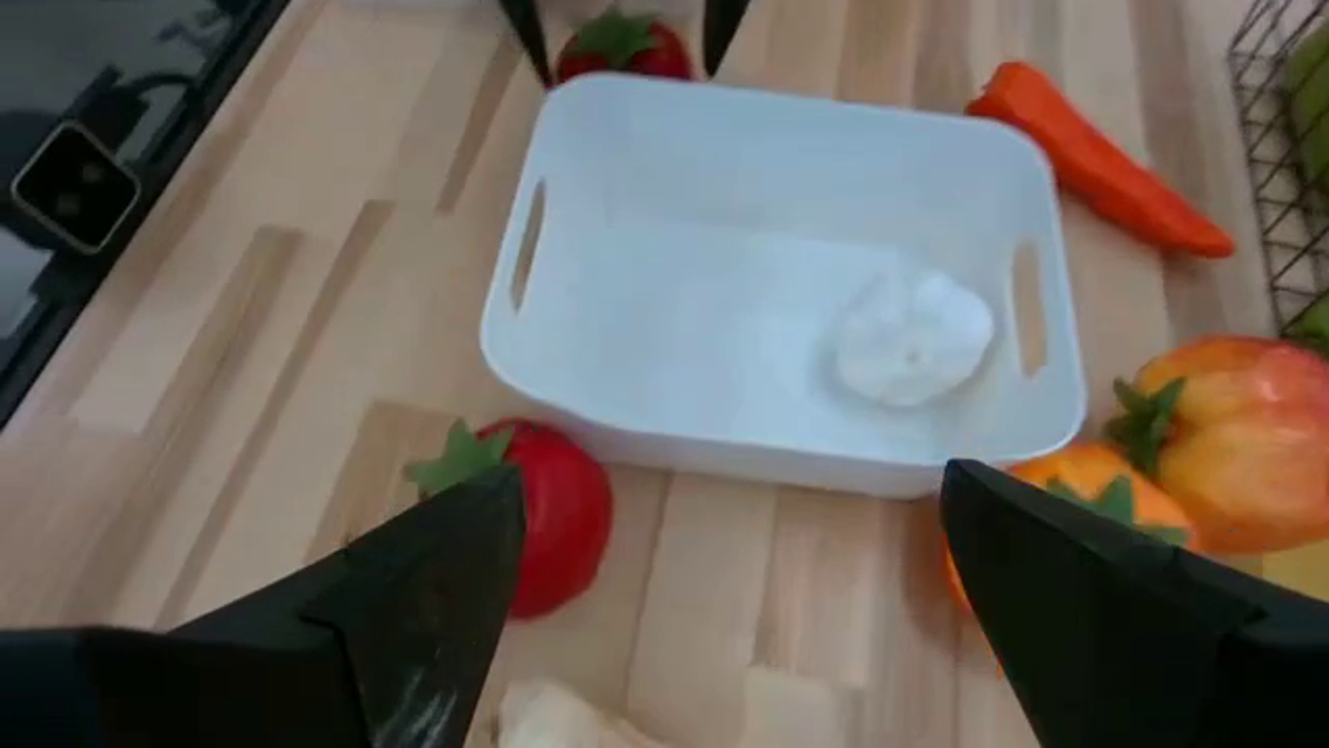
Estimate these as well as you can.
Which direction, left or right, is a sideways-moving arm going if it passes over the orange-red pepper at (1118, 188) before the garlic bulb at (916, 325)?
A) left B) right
A)

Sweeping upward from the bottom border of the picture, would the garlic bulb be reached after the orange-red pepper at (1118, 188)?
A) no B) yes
A)

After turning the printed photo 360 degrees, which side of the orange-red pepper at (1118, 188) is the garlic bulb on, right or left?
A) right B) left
B)

